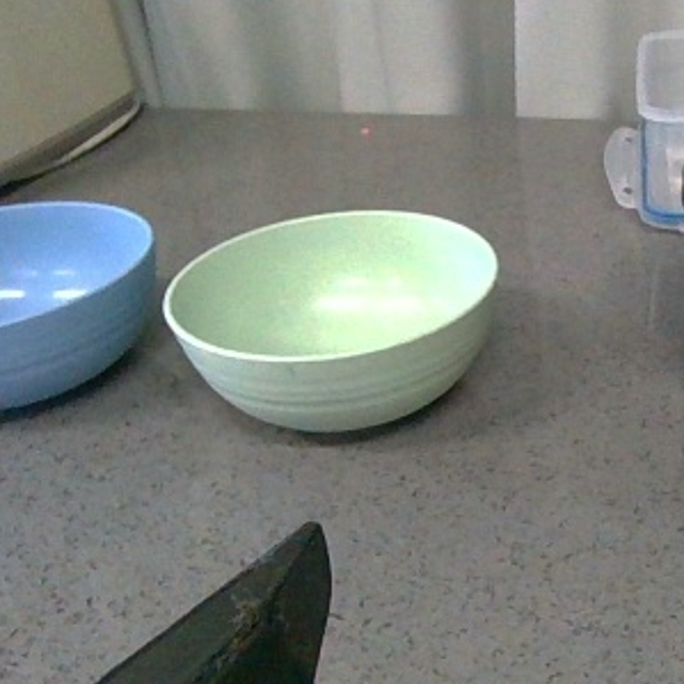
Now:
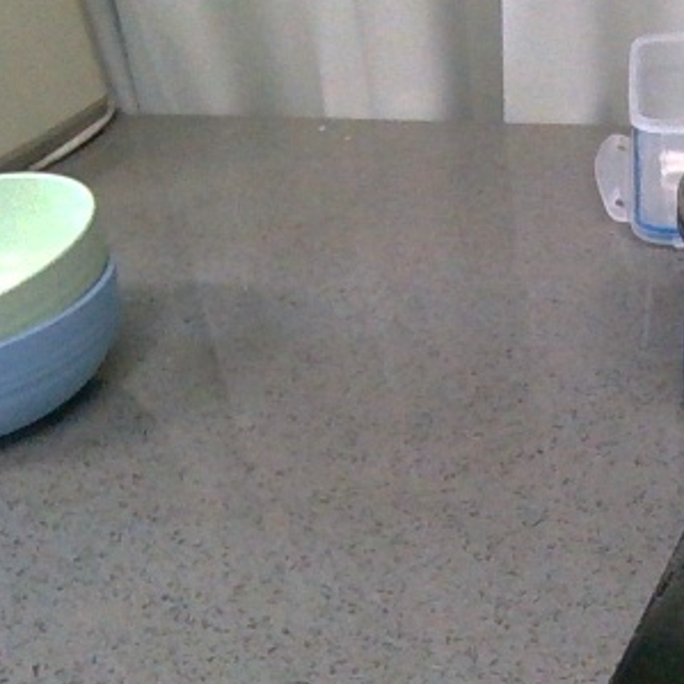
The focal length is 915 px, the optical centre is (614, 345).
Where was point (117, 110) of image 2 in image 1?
[144, 104]
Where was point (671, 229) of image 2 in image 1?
[677, 214]
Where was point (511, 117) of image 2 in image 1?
[522, 112]
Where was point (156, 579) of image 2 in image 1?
[196, 525]
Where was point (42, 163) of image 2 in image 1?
[73, 155]
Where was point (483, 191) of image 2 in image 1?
[496, 180]
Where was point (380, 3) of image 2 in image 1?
[398, 1]
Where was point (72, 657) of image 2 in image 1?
[121, 591]
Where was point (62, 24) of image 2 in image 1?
[93, 20]
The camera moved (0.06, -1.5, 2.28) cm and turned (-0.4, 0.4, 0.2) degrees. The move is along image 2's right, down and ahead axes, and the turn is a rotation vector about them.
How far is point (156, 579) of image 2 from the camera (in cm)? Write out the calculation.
In image 1: (196, 525)
Lens distortion: small
Without the rotation = (196, 525) rotated by (0.4, -0.4, -0.2) degrees = (189, 520)
Shift in y = 520 - 579 = -59 px
Pixels from centre = 520 - 345 = 175 px
Depth = (focal length * move down - pixels from centre * move ahead) / shift = (915 * (-1.5) - 175 * 2.28) / (-59) = (-1372.5 - 399) / (-59) = -1771.5 / (-59) = 30.0 cm
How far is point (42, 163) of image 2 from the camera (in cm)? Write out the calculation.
In image 1: (73, 155)
Lens distortion: too large to triangulate
Depth ≈ 62.8 cm
